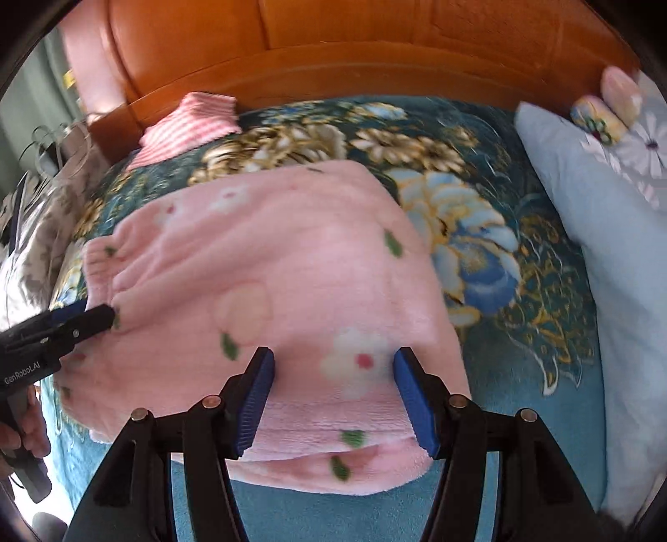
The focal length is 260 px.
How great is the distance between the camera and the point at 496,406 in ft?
0.522

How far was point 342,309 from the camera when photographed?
0.127 metres

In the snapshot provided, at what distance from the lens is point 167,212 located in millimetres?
173

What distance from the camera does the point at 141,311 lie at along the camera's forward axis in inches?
5.41

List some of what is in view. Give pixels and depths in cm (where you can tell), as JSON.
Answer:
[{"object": "pink-and-white zigzag cloth", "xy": [192, 124], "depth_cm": 31.1}, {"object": "orange wooden headboard", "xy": [375, 37]}]

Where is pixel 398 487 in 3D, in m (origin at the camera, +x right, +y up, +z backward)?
(0.049, -0.147, -0.139)

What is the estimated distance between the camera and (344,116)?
1.126 ft

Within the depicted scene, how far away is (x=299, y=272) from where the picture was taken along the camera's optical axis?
0.464 ft

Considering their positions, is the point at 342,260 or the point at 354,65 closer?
the point at 342,260

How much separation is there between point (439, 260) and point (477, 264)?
0.138 feet

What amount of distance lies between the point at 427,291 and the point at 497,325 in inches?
4.58

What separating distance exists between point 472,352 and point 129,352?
26.0cm

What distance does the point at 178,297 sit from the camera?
0.142 m

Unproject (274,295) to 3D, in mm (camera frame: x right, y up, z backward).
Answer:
(-32, -6, -139)

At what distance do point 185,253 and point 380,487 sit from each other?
19.8 cm

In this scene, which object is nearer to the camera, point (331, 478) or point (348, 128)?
point (331, 478)

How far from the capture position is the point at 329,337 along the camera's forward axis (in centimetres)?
12.3

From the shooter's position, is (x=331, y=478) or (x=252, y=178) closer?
(x=331, y=478)
